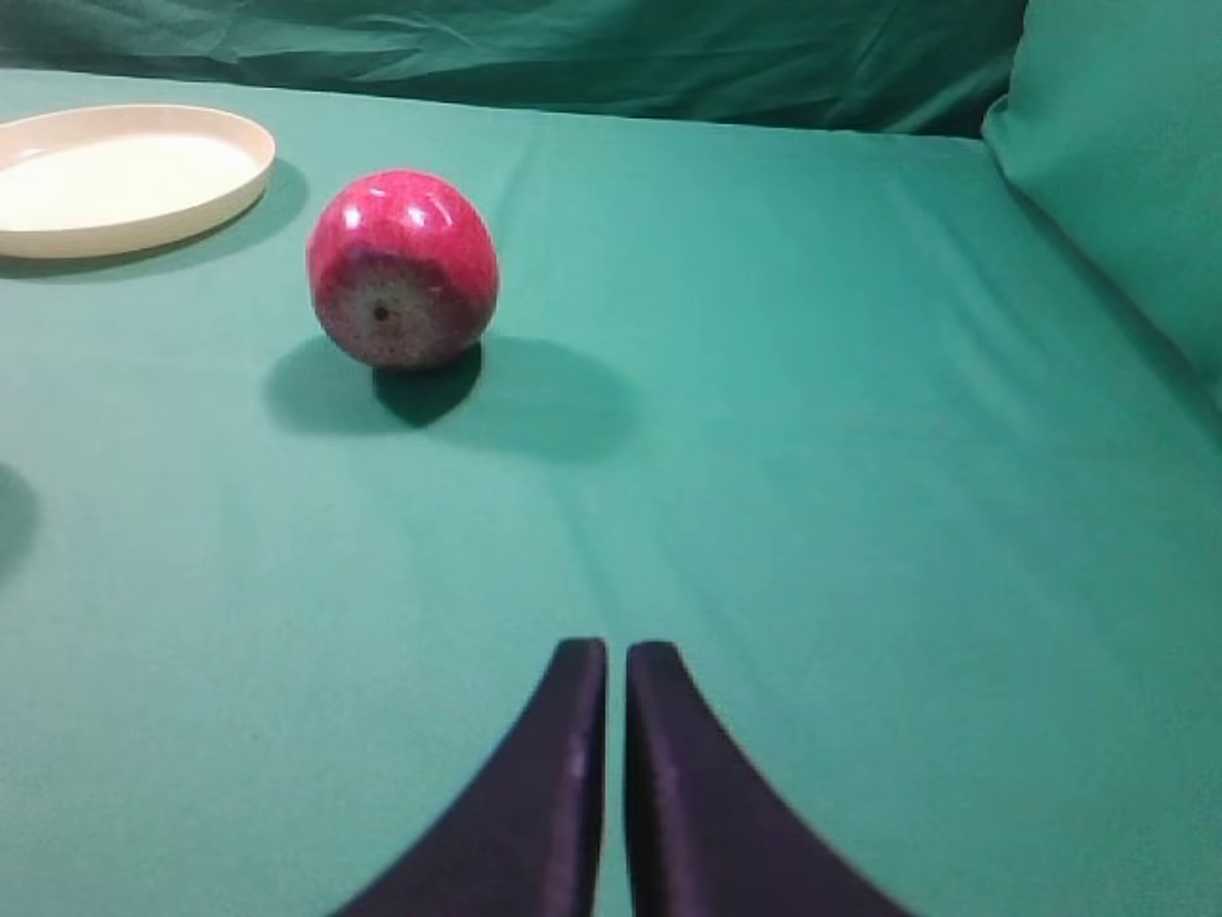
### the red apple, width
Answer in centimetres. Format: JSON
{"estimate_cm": 7.4}

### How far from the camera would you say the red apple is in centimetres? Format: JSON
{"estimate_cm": 36.3}

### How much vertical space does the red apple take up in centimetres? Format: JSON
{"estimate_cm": 7.8}

